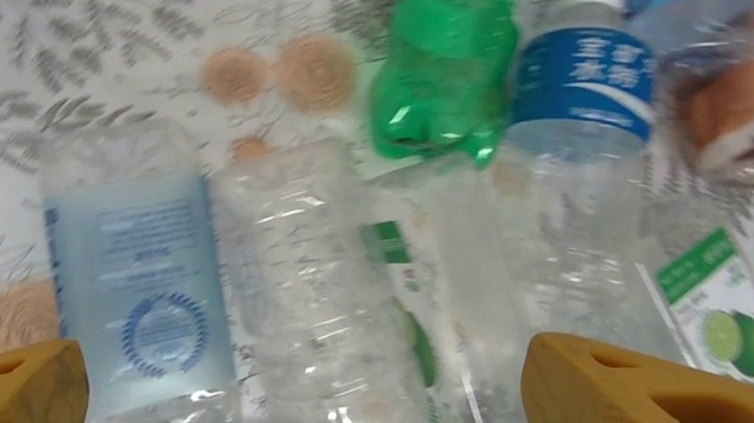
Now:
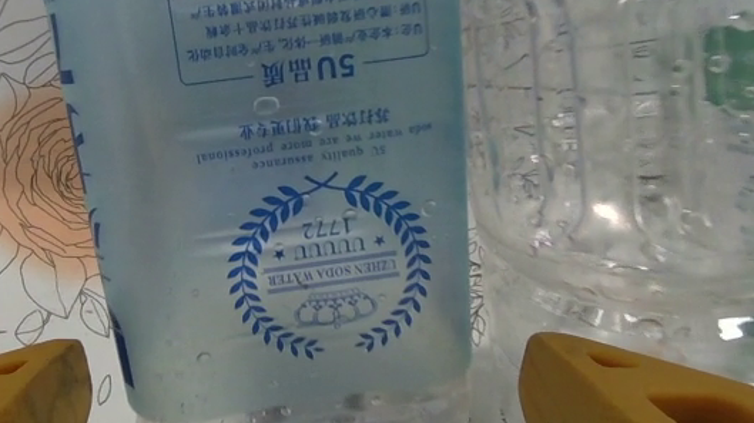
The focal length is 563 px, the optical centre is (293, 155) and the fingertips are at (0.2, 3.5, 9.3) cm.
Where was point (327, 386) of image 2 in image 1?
[169, 392]
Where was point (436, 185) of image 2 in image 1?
[205, 294]
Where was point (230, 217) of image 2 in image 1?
[123, 313]
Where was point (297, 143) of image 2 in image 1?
[149, 281]
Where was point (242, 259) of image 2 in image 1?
[128, 332]
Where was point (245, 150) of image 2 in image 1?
[129, 286]
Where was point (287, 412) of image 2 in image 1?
[152, 408]
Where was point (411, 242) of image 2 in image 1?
[198, 319]
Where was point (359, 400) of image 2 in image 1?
[184, 398]
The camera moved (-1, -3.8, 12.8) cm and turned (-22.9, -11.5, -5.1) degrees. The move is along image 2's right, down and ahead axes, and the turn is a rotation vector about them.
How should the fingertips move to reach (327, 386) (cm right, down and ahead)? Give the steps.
Match in image 1: (169, 392)
Lens distortion: small
With the camera's turn undone = (169, 392) rotated by (22.9, 11.5, 5.1) degrees = (281, 146)
Disparity in y = 146 - 386 = -240 px
Pixels from centre = 146 - 155 = -9 px
Depth = (focal length * move down - pixels from centre * move ahead) / disparity = (563 * (-3.8) - (-9) * 12.8) / (-240) = (-2139.4 - (-115.2)) / (-240) = -2024.2 / (-240) = 8.4 cm
Right of the camera = (x - centre x) * depth / focal length = (327 - 293) * 8.4 / 563 = 0.5 cm
Down from the camera = (y - centre y) * depth / focal length = (386 - 155) * 8.4 / 563 = 3.4 cm
Offset = (right, down, depth) - fingertips = (0.5, 3.4, 8.4) - (0.2, 3.5, 9.3) = (0.3, -0.1, -0.9) cm
Is that point where the fingertips would close? yes
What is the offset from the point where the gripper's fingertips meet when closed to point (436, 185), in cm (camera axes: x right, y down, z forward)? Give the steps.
Match in image 1: (205, 294)
Lens distortion: small
With the camera's turn undone = (205, 294) rotated by (22.9, 11.5, 5.1) degrees = (319, 62)
Disparity in y = 62 - 185 = -123 px
Pixels from centre = 62 - 155 = -93 px
Depth = (focal length * move down - pixels from centre * move ahead) / disparity = (563 * (-3.8) - (-93) * 12.8) / (-123) = (-2139.4 - (-1190.4)) / (-123) = -949 / (-123) = 7.7 cm
Right of the camera = (x - centre x) * depth / focal length = (436 - 293) * 7.7 / 563 = 2.0 cm
Down from the camera = (y - centre y) * depth / focal length = (185 - 155) * 7.7 / 563 = 0.4 cm
Offset = (right, down, depth) - fingertips = (2.0, 0.4, 7.7) - (0.2, 3.5, 9.3) = (1.8, -3.1, -1.6) cm
Is that point where the fingertips would close? no
